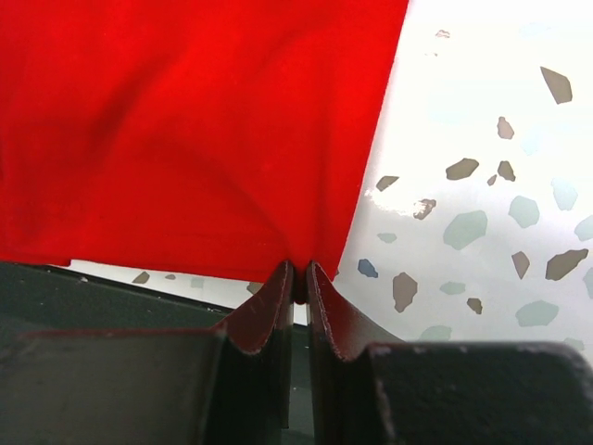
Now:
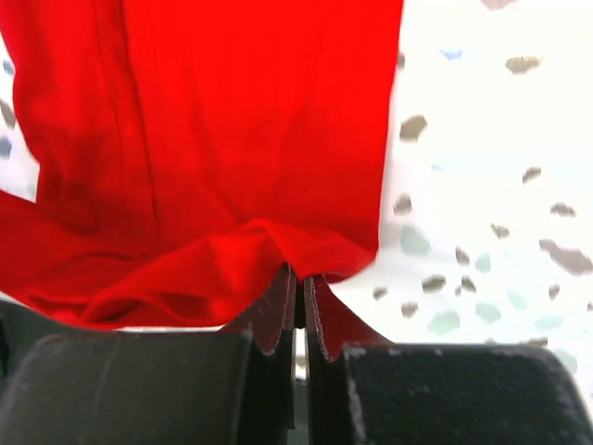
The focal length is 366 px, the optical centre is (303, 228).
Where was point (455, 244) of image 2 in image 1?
[499, 109]
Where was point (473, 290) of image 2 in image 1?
[512, 179]
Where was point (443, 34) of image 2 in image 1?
out of view
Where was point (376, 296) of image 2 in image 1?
[382, 186]
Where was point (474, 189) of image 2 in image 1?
[539, 25]
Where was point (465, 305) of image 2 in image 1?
[498, 201]
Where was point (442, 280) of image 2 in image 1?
[474, 163]
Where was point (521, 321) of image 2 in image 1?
[562, 224]
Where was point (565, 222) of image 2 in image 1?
out of view
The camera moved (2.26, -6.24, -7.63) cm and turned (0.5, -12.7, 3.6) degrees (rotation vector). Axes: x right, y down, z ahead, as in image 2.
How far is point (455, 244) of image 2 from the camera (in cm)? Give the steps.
Match in image 1: (499, 109)
Lens distortion: small
Without the rotation = (499, 109) rotated by (-0.5, 12.7, -3.6) degrees = (609, 77)
Disparity in y = 77 - 244 = -167 px
Pixels from centre = 77 - 228 = -151 px
Depth = (focal length * move down - pixels from centre * move ahead) / disparity = (366 * (-6.24) - (-151) * (-7.63)) / (-167) = (-2283.84 - 1152.13) / (-167) = -3435.97 / (-167) = 20.6 cm
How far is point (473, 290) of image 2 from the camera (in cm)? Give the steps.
Match in image 1: (512, 179)
Lens distortion: small
Without the rotation = (512, 179) rotated by (-0.5, 12.7, -3.6) degrees = (633, 156)
Disparity in x = 633 - 473 = 160 px
Pixels from centre = 633 - 303 = 330 px
Depth = (focal length * move right - pixels from centre * move ahead) / disparity = (366 * 2.26 - 330 * (-7.63)) / 160 = (827.16 - (-2517.9)) / 160 = 3345.06 / 160 = 20.9 cm
